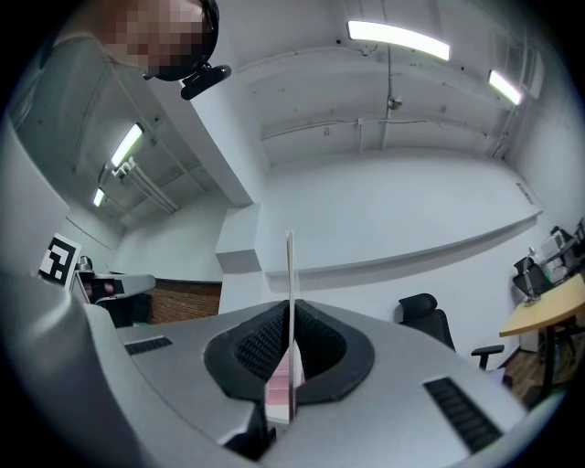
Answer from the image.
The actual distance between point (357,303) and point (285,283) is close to 637 mm.
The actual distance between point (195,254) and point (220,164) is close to 1177 mm.
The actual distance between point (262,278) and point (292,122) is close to 2072 mm.
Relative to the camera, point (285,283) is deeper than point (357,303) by 239 mm.
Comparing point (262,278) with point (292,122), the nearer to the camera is point (262,278).
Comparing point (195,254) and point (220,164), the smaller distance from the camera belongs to point (220,164).
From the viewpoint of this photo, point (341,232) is 1170 mm away.
